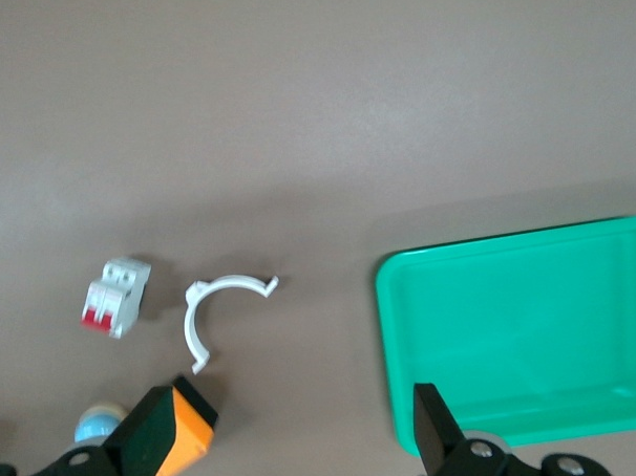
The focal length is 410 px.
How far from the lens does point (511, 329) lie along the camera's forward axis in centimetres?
49.3

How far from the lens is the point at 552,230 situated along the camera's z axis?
0.453 meters

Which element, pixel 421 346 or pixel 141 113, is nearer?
pixel 141 113

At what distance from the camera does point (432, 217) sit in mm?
470

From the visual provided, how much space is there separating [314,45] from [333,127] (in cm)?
8.8

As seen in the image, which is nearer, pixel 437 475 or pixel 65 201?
pixel 437 475

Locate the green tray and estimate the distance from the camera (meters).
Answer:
[395, 337], 0.472 meters

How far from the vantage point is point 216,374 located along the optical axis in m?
0.515

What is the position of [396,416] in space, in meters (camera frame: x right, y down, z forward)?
(0.096, 0.219, 0.491)

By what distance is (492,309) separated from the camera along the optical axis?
0.489 meters

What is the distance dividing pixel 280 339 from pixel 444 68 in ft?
1.199

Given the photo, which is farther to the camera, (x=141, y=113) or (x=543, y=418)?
(x=543, y=418)

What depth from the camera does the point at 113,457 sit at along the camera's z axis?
0.111 metres

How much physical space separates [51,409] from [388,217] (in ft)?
1.650

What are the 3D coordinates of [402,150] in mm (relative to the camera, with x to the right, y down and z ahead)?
(95, -98, 457)

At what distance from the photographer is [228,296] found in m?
0.495

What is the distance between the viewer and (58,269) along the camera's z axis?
49.3cm

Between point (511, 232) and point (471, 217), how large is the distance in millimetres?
51
